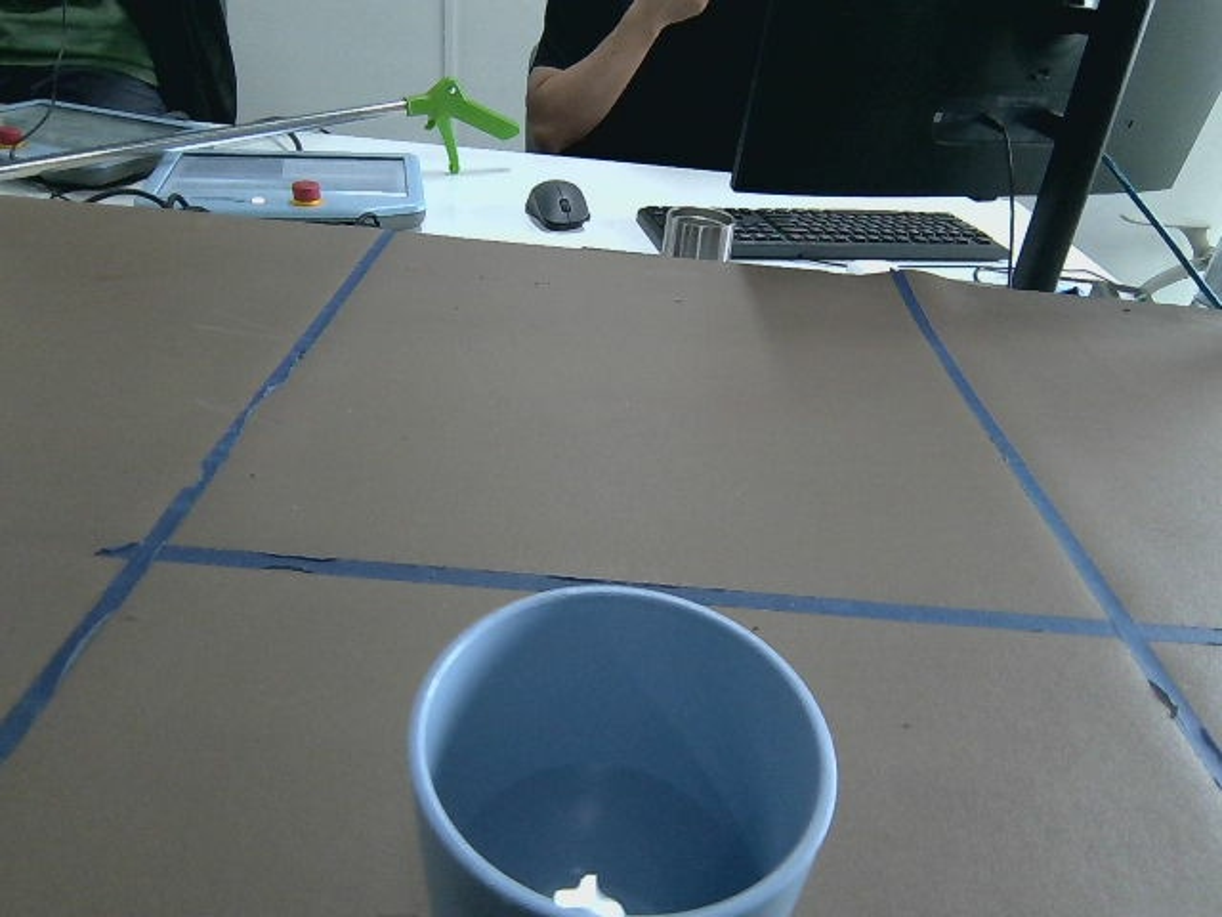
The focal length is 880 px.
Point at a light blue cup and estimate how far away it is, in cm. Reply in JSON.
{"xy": [608, 736], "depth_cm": 21.1}
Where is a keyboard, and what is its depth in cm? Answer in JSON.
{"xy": [795, 234], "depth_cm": 103.6}
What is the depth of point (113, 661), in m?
0.30
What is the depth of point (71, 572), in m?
0.34
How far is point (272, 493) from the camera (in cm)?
39.1
